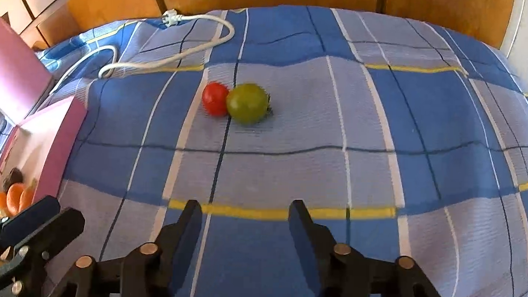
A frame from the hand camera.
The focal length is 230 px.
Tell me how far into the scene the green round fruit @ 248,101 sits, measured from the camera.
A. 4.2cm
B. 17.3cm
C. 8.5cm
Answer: B
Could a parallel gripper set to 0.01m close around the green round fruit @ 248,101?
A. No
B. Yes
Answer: A
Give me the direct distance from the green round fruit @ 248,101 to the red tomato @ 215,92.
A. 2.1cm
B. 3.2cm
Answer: B
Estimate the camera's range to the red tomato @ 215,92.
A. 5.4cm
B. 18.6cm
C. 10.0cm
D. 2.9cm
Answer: B
